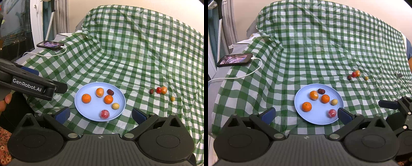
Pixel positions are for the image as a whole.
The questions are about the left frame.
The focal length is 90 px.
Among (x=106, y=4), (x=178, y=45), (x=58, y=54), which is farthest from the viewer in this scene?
(x=106, y=4)

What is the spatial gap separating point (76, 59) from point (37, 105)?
333 mm

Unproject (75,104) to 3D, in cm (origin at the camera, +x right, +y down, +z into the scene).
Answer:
(-9.7, 6.9, 33.4)

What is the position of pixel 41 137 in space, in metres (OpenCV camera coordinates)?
(-0.039, 0.034, 0.047)

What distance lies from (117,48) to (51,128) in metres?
0.688

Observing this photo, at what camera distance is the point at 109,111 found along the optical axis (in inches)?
13.66

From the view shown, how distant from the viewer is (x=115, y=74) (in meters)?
0.540

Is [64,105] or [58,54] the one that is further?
[58,54]

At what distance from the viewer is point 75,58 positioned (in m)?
0.513

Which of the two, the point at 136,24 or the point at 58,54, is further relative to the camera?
the point at 136,24

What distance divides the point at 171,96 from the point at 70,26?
4.097ft

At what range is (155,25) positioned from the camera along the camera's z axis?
51.0cm

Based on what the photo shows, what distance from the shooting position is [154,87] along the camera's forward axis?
0.471 meters

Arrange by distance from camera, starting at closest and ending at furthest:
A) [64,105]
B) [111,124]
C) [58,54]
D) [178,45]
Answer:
[111,124]
[64,105]
[58,54]
[178,45]

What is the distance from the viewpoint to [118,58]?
0.673m

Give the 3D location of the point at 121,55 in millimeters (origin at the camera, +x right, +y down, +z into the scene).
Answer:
(146, -218, 660)

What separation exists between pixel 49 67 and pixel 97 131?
1.043 ft

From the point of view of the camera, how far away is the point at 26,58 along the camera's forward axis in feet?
1.041

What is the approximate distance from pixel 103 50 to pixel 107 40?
0.286ft

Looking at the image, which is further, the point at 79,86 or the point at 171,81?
the point at 171,81

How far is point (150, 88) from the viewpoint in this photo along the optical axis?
18.18 inches

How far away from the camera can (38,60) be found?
33.3 centimetres

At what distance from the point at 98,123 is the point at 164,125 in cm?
27.4
